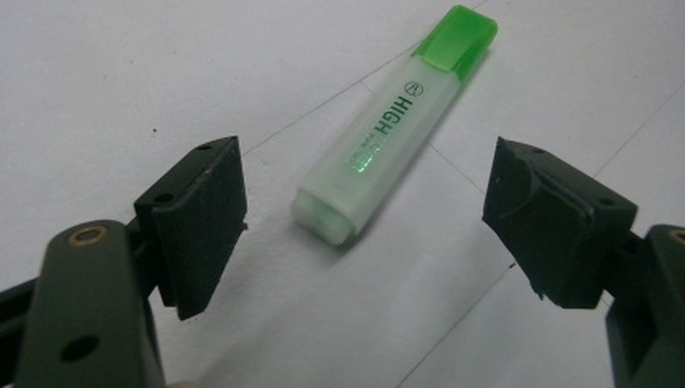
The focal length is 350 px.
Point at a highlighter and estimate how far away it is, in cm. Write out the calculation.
Position in the image: (388, 131)
Edge pixels: (369, 102), (423, 141)
Span in the image = sqrt((423 - 369)**2 + (141 - 102)**2) = 67 px
True span ~ 2.4 cm
Depth = focal length * true span / span in the image = 350 * 2.4 / 67 = 12.5 cm
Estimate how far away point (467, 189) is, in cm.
12.9
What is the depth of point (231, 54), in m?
0.15
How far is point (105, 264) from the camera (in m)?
0.06
